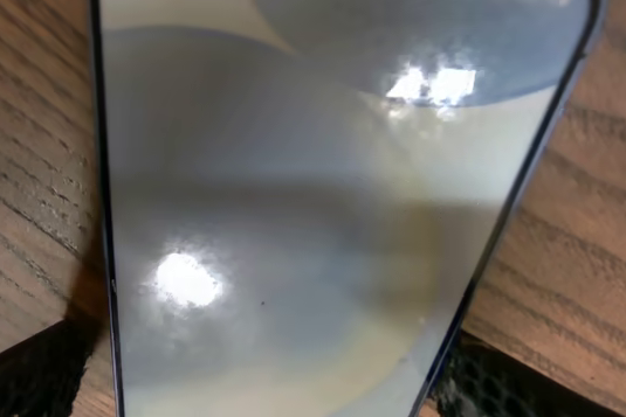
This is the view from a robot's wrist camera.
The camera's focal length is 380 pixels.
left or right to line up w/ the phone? right
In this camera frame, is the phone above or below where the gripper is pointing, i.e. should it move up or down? up
